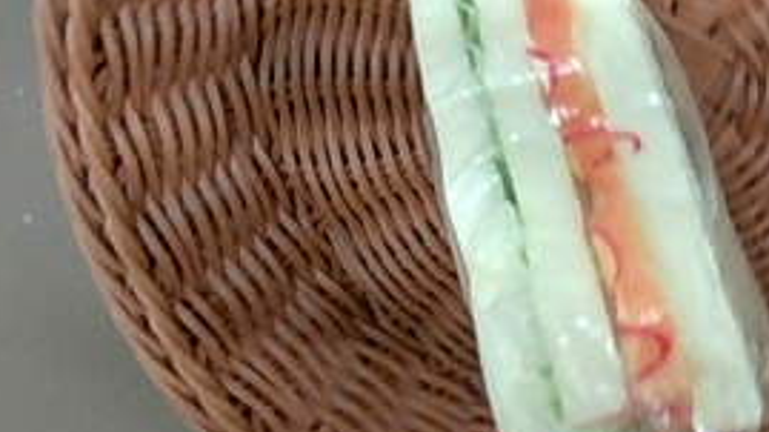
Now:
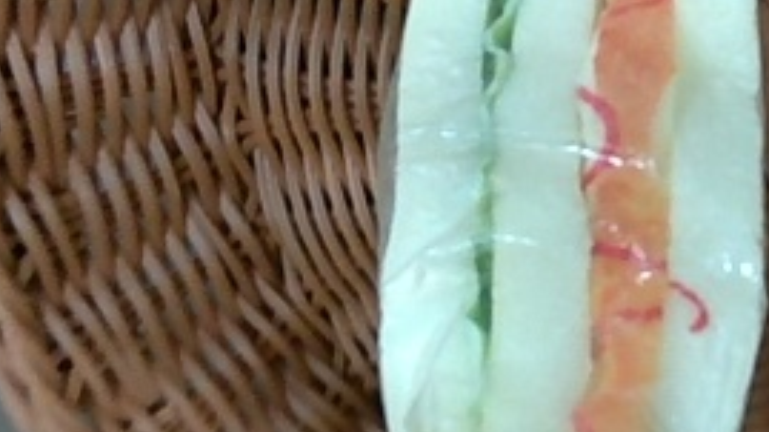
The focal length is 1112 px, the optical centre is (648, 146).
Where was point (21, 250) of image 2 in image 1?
[193, 341]
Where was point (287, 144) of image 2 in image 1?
[349, 217]
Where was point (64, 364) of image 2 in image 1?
[244, 412]
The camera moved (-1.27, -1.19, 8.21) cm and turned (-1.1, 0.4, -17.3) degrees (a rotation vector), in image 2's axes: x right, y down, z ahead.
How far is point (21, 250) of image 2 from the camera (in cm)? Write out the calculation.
Match in image 1: (193, 341)
Lens distortion: small
With the camera's turn undone = (193, 341) rotated by (1.1, -0.4, 17.3) degrees = (151, 175)
Parallax in x = 151 − 21 = 130 px
Pixels from centre = 151 − 648 = -497 px
Depth = (focal length × move right − pixels from centre × move ahead) / parallax = (1112 × (-1.27) − (-497) × 8.21) / 130 = (-1412.24 − (-4080.37)) / 130 = 2668.13 / 130 = 20.5 cm
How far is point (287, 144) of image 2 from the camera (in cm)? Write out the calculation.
Match in image 1: (349, 217)
Lens distortion: small
With the camera's turn undone = (349, 217) rotated by (1.1, -0.4, 17.3) degrees = (336, 103)
Parallax in x = 336 − 287 = 49 px
Pixels from centre = 336 − 648 = -312 px
Depth = (focal length × move right − pixels from centre × move ahead) / parallax = (1112 × (-1.27) − (-312) × 8.21) / 49 = (-1412.24 − (-2561.52)) / 49 = 1149.28 / 49 = 23.5 cm
